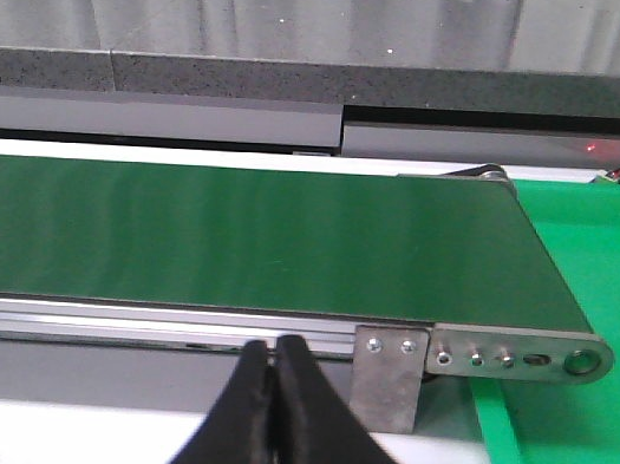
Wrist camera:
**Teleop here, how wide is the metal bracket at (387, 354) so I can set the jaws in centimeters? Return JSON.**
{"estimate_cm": 3.3}

